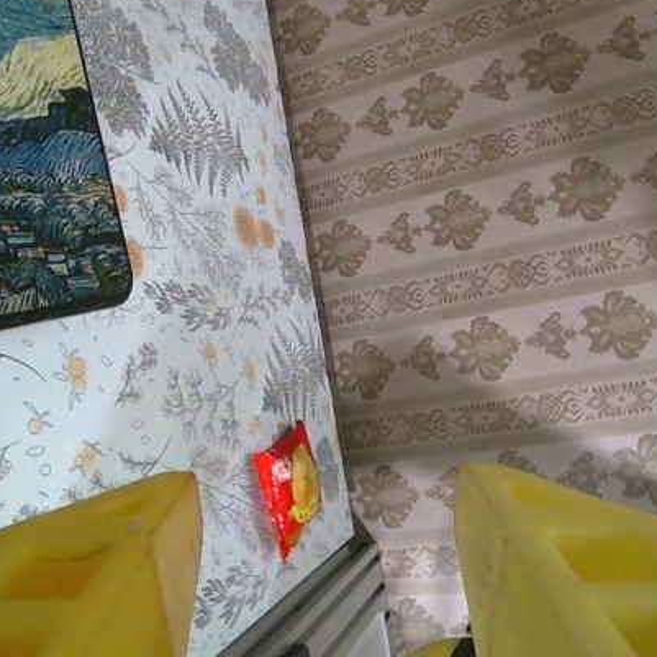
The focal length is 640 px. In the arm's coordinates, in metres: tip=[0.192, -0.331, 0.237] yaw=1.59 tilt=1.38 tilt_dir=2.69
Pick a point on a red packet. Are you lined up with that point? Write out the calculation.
Red packet: pixel (290, 487)
Going straight down, the gripper lands: left of the picture
Error right in the picture ≈ 0.367 m
Error up in the picture ≈ 0.122 m
Picture right, in the arm's axes = (cos(yaw), sin(yaw)) = (cos(1.59), sin(1.59)) = (-0.019, 1.000)
Picture up, in the arm's axes = (-sin(yaw), cos(yaw)) = (-1.000, -0.019)
Move = error right × picture right + error up × picture up = 0.367 × (-0.019, 1.000) + 0.122 × (-1.000, -0.019) = (-0.129, 0.365) m
Goal = tip + move = (0.192, -0.331) + (-0.129, 0.365) = (0.063, 0.034) m
Distance to move = √((-0.129)² + 0.365²) = 0.387 m
Lined up (within 0.02 m)? 0.387 ≥ 0.02, so no
